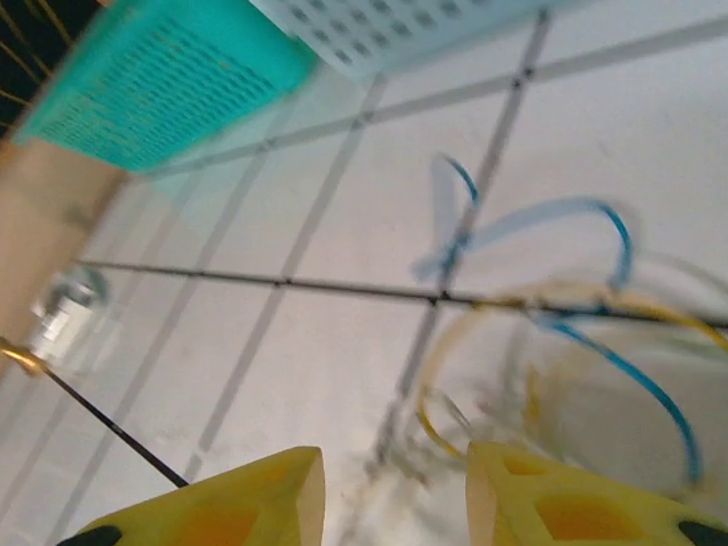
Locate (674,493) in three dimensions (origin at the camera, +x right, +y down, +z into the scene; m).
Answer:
(0.066, 0.047, 0.107)

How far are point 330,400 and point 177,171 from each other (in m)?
0.348

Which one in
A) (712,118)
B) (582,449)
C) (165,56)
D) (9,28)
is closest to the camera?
(582,449)

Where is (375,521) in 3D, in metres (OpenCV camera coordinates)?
(0.004, 0.074, 0.154)

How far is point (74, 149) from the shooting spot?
0.506 meters

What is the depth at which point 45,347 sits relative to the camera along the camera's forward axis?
16.24 inches

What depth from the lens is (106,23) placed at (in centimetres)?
57.3

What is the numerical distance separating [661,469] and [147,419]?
25.0 cm

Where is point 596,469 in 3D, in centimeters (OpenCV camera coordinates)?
(5.5, 4.6, 12.0)

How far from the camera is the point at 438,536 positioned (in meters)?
0.138

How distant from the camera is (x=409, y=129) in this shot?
0.249 metres

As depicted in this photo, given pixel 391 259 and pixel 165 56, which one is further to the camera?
pixel 165 56

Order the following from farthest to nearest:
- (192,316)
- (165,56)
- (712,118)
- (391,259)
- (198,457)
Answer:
(165,56) > (192,316) > (198,457) > (391,259) > (712,118)

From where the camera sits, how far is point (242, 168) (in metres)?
0.369

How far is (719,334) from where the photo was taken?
0.382 feet

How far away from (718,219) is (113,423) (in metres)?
0.311

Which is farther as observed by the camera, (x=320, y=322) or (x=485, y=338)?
(x=320, y=322)

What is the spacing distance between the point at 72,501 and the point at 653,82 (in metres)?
0.343

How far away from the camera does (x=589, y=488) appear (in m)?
0.070

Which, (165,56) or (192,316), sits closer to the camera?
(192,316)

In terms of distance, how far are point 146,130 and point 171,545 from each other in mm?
445

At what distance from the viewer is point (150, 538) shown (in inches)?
2.50
